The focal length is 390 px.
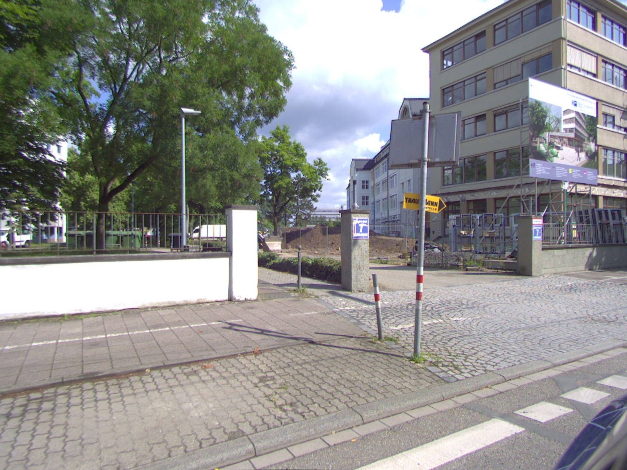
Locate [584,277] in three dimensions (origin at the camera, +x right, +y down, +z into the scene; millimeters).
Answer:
(8747, 1308, 13232)

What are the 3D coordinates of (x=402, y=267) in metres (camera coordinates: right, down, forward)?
(3.59, 1.29, 16.19)

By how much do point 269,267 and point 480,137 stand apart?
30928 millimetres

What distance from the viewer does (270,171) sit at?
3856 centimetres

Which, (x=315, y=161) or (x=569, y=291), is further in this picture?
(x=315, y=161)

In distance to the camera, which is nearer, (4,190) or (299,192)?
(4,190)

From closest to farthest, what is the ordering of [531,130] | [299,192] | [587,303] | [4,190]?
1. [587,303]
2. [4,190]
3. [531,130]
4. [299,192]

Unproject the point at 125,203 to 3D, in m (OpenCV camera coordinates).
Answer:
(-25.96, -4.12, 51.93)

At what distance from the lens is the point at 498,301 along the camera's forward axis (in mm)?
8863

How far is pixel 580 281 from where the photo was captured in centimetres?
1217

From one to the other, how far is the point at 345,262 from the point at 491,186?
3206cm

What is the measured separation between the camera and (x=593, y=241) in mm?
15621

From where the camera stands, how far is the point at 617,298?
9.68 meters

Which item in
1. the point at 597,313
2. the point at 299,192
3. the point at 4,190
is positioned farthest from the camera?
the point at 299,192

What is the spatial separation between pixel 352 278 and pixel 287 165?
93.2 ft

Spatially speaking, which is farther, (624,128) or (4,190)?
(624,128)

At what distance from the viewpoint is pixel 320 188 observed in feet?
121

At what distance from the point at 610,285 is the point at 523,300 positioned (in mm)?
4380

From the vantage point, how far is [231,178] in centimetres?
1381

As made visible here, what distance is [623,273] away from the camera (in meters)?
14.3

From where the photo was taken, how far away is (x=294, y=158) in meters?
38.2

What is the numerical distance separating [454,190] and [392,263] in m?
24.9

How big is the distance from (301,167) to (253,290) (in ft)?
95.1
